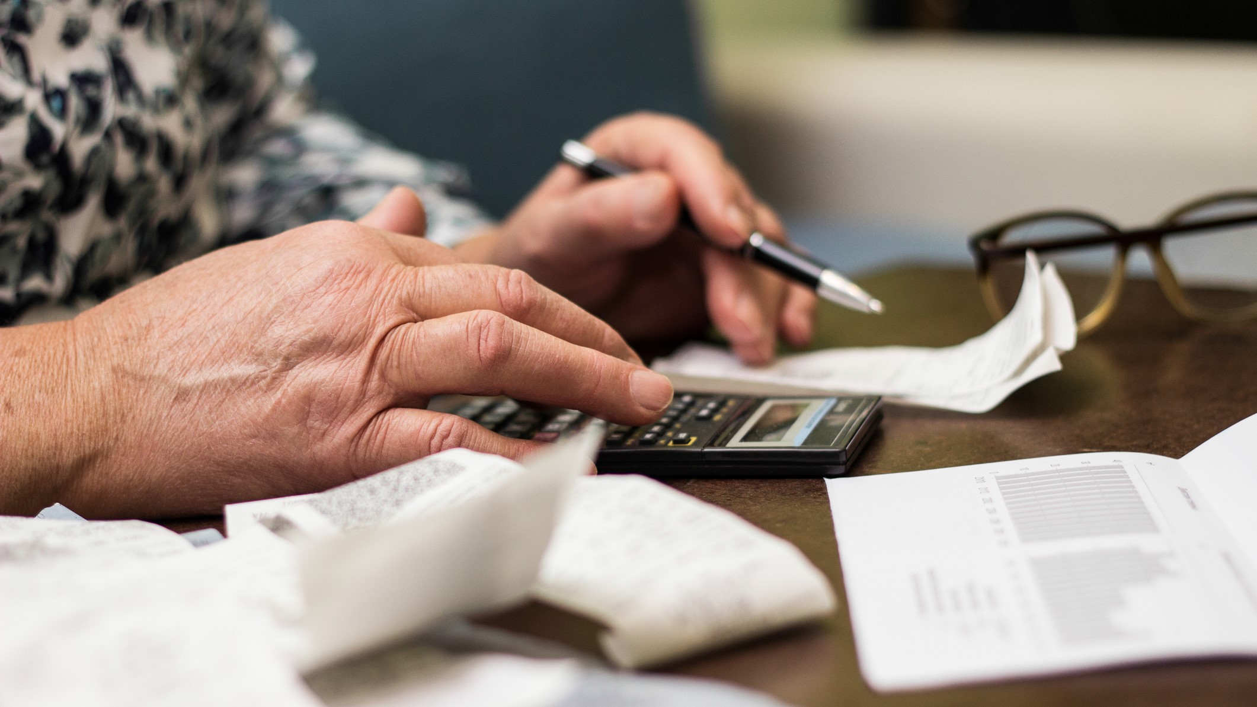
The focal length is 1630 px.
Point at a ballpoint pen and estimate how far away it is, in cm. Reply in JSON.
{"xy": [753, 243], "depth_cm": 60.6}
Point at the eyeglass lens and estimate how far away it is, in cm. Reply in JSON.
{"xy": [1066, 262], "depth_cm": 61.1}
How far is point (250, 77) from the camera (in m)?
0.731
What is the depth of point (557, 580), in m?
0.392
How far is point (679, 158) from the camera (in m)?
0.627
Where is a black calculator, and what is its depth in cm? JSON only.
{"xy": [707, 434], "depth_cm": 48.2}
